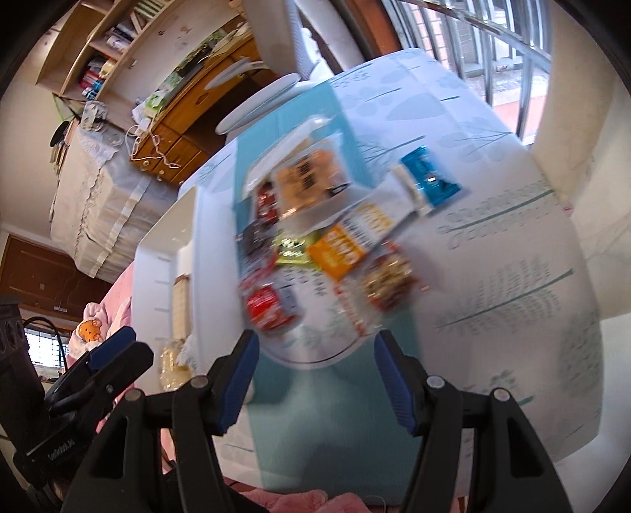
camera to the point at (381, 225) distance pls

22.9 cm.

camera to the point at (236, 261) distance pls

33.5 cm.

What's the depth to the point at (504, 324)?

16.5 cm.

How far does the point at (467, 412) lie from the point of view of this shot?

6.1 cm.

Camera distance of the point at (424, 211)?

21.9 cm.

